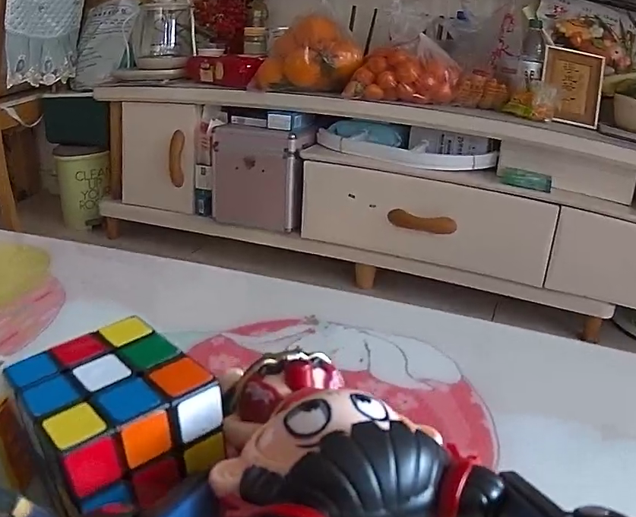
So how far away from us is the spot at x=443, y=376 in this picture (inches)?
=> About 9.3 inches from the camera.
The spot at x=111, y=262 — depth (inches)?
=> It's roughly 13.4 inches from the lens.
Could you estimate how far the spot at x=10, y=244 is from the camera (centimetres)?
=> The depth is 36.9 centimetres.
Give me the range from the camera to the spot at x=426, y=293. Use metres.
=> It's 1.200 metres away.
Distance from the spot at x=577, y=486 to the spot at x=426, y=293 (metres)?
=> About 1.036 metres, straight-line.
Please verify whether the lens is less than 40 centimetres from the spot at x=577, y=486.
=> Yes.
